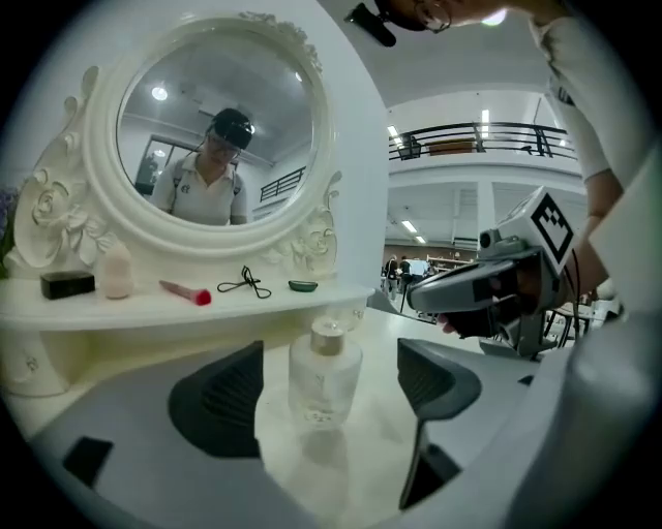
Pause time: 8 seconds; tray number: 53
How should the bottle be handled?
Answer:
Grip its sides gently and keep it level.
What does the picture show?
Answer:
A gripper's jaws are around a clear bottle on a white vanity with an ornate mirror, which reflects a person in a cap, and small items on its shelf.
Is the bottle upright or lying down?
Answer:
The bottle is standing upright.
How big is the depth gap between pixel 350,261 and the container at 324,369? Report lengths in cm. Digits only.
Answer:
44.5
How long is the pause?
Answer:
8 seconds
